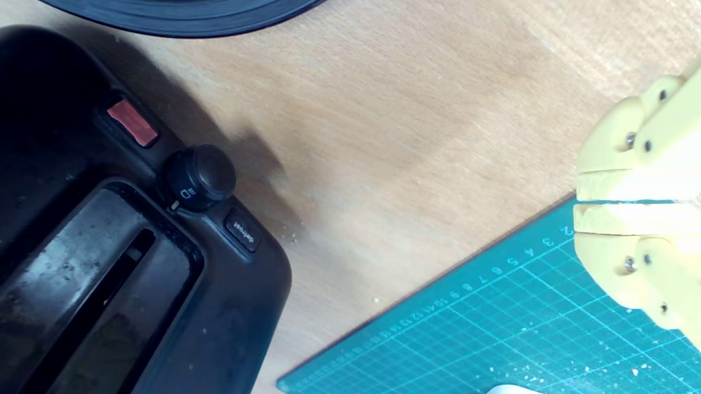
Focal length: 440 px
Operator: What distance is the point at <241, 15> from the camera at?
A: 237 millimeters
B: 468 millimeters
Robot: A
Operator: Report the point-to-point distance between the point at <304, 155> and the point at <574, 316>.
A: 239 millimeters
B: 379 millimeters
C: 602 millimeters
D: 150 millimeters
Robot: A
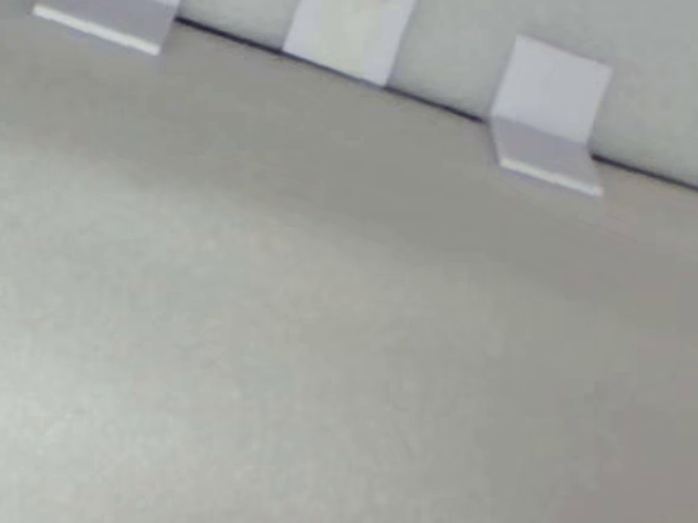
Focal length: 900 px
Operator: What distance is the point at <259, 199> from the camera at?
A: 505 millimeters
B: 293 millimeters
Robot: A
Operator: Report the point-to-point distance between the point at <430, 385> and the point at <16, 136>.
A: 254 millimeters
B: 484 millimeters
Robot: A
